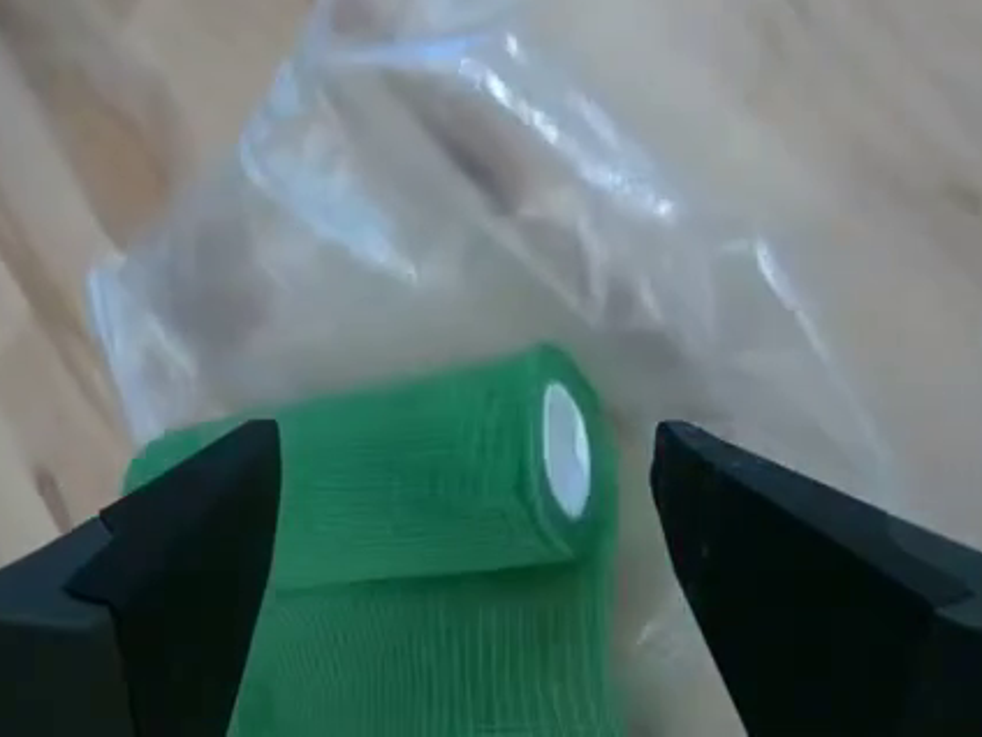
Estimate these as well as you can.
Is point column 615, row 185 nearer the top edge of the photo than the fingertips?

Yes

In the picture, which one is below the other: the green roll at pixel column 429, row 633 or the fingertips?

The green roll at pixel column 429, row 633

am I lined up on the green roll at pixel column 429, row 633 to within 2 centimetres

No

